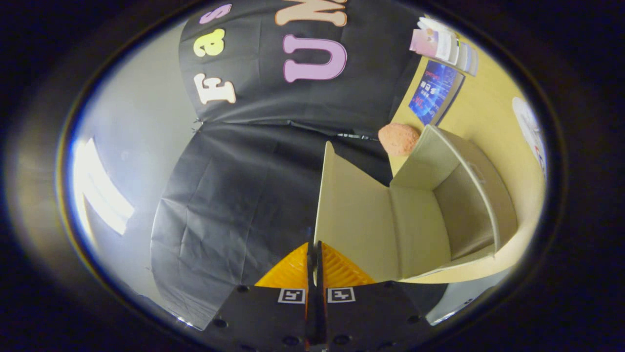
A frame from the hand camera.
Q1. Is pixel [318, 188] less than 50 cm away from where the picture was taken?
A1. No

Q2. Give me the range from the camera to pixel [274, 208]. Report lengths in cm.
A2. 66.5 cm

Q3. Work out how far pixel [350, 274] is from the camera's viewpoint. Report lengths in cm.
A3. 8.7 cm

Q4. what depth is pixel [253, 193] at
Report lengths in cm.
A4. 68.2 cm

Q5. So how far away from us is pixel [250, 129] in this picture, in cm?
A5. 87.3 cm

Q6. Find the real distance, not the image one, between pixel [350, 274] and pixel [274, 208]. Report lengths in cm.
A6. 61.5 cm

